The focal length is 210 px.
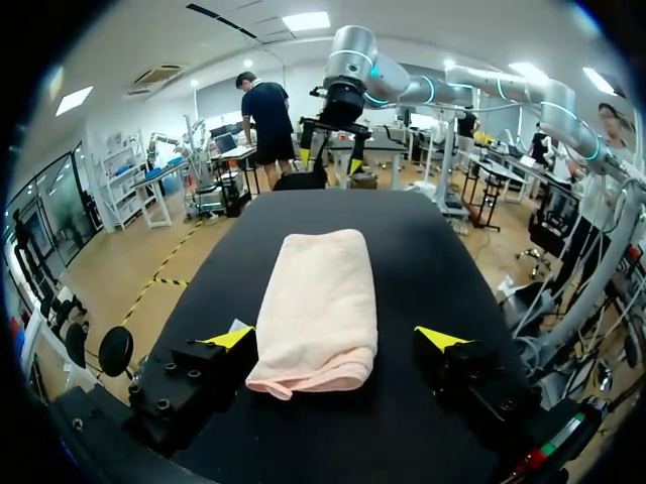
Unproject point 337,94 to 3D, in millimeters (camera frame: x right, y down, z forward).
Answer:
(10, -275, 303)

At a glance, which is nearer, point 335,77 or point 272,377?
point 272,377

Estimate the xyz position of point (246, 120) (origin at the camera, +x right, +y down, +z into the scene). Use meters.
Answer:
(-0.803, -1.228, 1.634)

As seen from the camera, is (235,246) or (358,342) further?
(235,246)

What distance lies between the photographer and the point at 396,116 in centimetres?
400.4

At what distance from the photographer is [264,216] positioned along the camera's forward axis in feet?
2.12

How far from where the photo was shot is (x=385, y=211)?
657 millimetres

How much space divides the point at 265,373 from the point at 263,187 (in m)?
3.08

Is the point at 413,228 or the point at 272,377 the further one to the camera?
the point at 413,228

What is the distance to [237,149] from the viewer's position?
6.856 feet

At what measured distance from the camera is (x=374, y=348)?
10.17 inches

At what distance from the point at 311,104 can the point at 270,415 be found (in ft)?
16.05

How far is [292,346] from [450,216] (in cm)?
224.5

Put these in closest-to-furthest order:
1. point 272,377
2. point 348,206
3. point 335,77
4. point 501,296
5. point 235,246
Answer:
1. point 272,377
2. point 335,77
3. point 235,246
4. point 348,206
5. point 501,296

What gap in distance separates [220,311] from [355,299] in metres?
0.25

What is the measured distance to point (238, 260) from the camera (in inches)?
18.60

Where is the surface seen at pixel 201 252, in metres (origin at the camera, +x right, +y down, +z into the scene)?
(-1.209, 0.022, 1.721)

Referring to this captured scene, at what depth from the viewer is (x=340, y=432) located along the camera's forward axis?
193 millimetres

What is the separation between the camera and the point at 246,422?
19.4 centimetres

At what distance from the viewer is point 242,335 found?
92 mm

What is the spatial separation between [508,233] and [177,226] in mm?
4065

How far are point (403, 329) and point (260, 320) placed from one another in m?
0.23

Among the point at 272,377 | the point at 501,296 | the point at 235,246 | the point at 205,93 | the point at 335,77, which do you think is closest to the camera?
the point at 272,377
